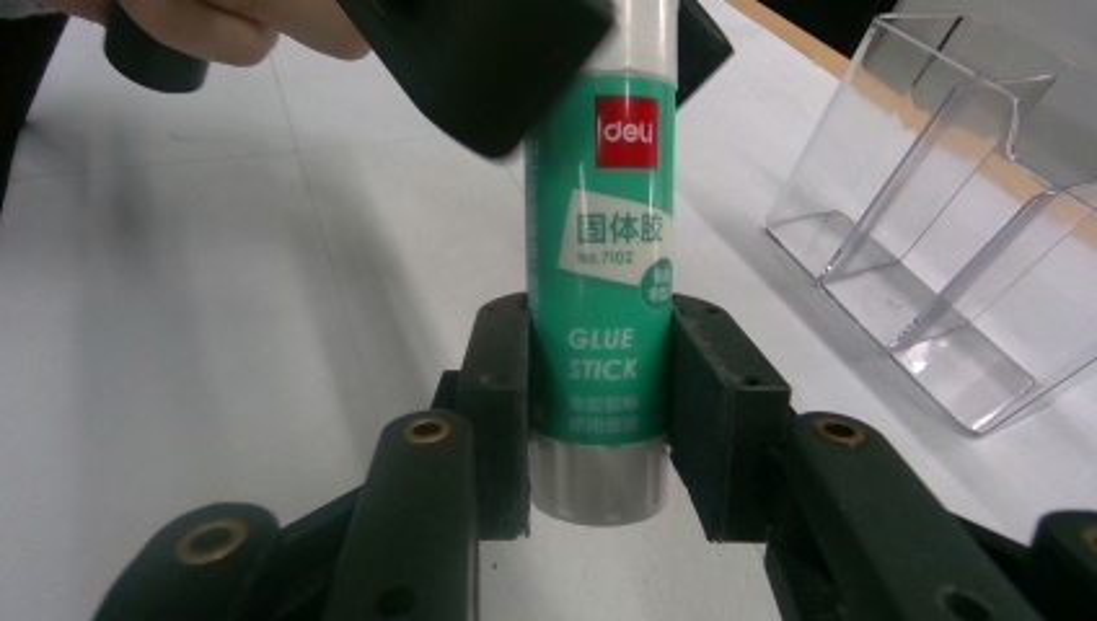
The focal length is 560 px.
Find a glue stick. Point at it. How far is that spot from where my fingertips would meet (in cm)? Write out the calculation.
Where the fingertips would meet: pixel (592, 342), depth ≈ 11.2 cm
Glue stick: pixel (606, 285), depth ≈ 8.6 cm
Ahead = object depth - fingertip depth = 8.6 - 11.2 = -2.6 cm
Right of the fingertips ≈ 0.0 cm
Down from the fingertips ≈ -1.0 cm
Distance = sqrt(ahead^2 + right^2 + down^2) = sqrt((-2.6)^2 + 0.0^2 + (-1.0)^2) = 2.8 cm
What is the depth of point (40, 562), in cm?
13.7
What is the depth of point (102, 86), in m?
0.27
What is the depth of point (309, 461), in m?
0.16
